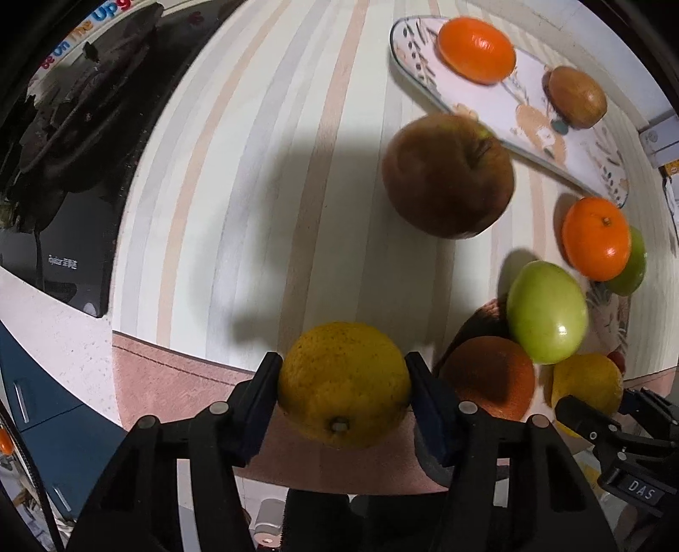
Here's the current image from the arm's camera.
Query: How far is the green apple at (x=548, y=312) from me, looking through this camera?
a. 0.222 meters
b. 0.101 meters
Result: b
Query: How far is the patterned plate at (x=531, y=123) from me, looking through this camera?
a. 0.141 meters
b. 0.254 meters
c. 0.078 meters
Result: a
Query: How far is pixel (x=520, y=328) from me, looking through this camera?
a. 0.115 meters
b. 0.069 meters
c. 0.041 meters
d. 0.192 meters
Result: a
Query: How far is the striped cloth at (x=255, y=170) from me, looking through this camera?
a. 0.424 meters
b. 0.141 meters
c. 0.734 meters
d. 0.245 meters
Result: b
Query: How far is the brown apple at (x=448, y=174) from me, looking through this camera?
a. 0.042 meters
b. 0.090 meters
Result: b
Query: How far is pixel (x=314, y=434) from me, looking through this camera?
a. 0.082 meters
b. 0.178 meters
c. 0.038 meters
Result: a
